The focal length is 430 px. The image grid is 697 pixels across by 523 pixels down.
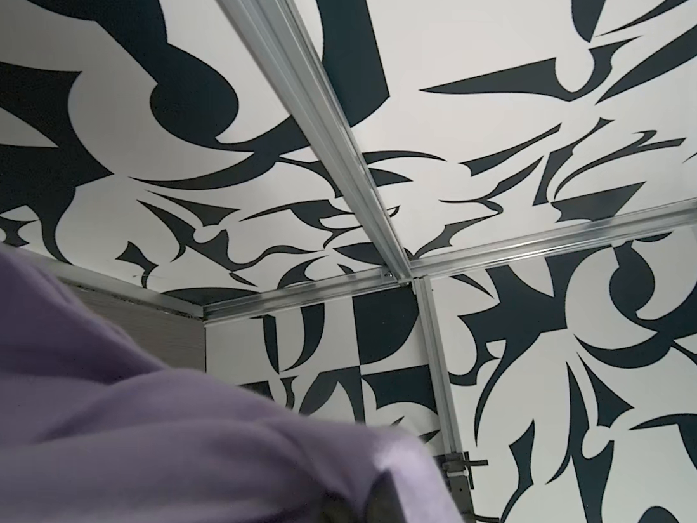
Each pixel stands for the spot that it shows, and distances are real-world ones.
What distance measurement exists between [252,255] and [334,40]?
0.433 m

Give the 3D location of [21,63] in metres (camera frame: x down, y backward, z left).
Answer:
(-0.129, -0.296, 0.228)

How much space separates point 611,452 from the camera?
693mm

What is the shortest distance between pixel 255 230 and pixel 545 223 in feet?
1.602

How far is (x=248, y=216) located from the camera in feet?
1.850

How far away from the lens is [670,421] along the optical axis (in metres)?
0.683

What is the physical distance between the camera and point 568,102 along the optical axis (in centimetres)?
41.1

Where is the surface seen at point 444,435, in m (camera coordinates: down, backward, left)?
(0.280, -0.740, -0.167)

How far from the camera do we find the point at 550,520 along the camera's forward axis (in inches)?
27.20

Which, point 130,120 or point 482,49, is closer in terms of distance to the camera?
point 482,49

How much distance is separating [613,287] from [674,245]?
127 millimetres

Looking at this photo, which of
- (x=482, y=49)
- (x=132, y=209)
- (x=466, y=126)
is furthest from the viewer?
(x=132, y=209)

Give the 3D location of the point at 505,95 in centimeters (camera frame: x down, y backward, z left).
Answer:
(-14.5, -39.1, -14.7)

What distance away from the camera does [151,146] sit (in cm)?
40.1

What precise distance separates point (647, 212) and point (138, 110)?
2.638ft

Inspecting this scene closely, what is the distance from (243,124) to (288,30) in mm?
142

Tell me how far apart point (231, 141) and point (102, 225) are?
8.94 inches

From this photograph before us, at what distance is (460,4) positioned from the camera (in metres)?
0.291

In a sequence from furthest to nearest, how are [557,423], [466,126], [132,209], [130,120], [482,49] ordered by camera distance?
1. [557,423]
2. [132,209]
3. [466,126]
4. [130,120]
5. [482,49]

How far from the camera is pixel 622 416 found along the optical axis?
701 mm

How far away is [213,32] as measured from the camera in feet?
0.962

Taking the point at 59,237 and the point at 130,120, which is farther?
the point at 59,237

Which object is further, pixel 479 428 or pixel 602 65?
pixel 479 428
